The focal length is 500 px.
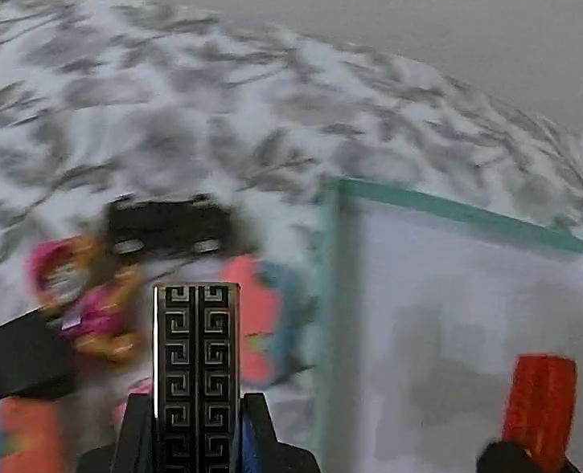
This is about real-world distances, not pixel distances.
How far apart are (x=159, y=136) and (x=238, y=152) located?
0.182ft

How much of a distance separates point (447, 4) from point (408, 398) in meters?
0.353

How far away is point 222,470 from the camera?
10.3 centimetres

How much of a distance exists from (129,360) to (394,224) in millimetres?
195

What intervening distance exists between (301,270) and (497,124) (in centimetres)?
27.0

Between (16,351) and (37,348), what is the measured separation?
0.036 ft

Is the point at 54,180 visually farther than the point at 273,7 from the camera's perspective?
No

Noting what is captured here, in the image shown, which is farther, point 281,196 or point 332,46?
point 332,46

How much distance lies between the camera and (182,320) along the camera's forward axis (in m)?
0.109

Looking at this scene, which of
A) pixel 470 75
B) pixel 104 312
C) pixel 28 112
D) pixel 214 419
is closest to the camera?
pixel 214 419

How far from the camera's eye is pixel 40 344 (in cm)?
21.0

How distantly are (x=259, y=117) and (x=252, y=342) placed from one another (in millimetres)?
183

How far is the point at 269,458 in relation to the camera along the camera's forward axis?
90 mm

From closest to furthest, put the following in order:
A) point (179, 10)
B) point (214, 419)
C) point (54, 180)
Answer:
point (214, 419), point (54, 180), point (179, 10)

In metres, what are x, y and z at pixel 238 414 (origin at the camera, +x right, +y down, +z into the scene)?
(-0.011, 0.040, 0.106)

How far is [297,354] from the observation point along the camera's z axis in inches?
10.72

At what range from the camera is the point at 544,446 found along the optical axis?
0.136m

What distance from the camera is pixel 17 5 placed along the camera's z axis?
15.44 inches

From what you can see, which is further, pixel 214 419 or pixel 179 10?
pixel 179 10

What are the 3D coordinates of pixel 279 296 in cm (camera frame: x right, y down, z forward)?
(-0.6, 3.3, 26.8)

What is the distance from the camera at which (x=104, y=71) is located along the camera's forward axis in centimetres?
35.9

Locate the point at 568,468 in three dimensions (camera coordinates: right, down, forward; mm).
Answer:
(100, 74, 138)

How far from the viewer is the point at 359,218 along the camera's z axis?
1.080ft
